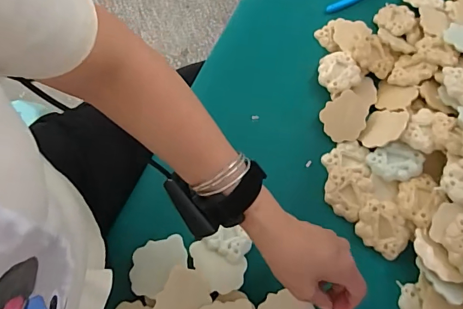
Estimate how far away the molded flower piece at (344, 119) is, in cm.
53.4
